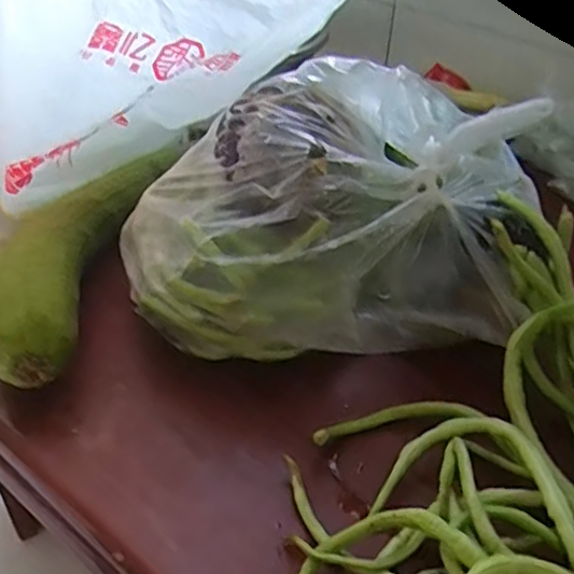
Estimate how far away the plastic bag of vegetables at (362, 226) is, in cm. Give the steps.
Edge pixels: (136, 207), (538, 207)
Real size ≈ 28.5 cm
Size in the image = 538 - 136 = 402 px
Focal length ≈ 660 px
Depth = focal length * real size / size in the image = 660 * 28.5 / 402 = 46.8 cm
